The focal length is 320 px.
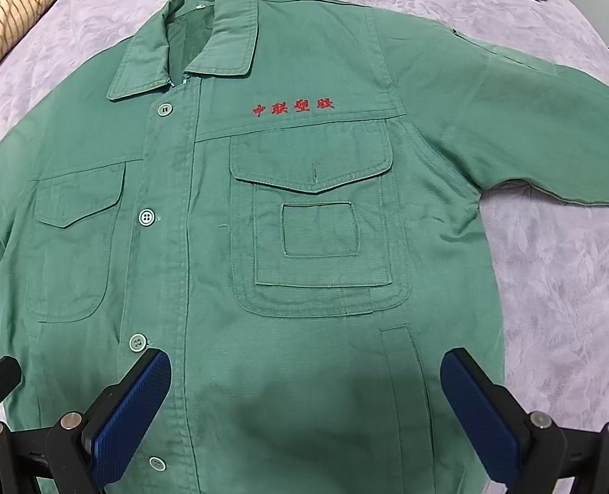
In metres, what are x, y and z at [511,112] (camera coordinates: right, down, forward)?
(0.189, -0.125, 0.232)

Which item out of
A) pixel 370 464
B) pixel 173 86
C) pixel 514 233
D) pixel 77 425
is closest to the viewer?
pixel 77 425

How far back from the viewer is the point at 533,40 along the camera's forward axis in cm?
26.0

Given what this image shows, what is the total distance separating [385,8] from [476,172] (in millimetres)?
225

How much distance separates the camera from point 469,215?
0.23 metres

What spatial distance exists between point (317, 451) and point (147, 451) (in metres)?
0.14

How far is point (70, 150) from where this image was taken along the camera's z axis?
0.28m

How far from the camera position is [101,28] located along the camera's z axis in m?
0.32

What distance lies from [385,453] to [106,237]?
0.29 meters

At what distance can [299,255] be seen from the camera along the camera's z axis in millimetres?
240

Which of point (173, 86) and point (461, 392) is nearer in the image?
point (461, 392)

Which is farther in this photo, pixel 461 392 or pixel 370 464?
pixel 370 464

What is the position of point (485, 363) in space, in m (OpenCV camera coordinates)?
(0.128, 0.081, 0.191)

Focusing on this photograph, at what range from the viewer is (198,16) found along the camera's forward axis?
29.4cm

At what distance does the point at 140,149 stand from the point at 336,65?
199 mm

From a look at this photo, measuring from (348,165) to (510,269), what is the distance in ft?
0.51

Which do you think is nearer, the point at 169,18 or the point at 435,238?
the point at 435,238

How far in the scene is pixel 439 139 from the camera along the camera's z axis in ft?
0.80

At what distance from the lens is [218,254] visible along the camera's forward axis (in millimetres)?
243

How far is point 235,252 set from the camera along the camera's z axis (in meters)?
0.24

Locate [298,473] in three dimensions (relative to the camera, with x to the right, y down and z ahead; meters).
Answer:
(-0.004, 0.158, 0.186)

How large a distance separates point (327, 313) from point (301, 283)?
29 mm

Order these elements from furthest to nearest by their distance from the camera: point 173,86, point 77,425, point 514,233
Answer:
point 173,86
point 514,233
point 77,425
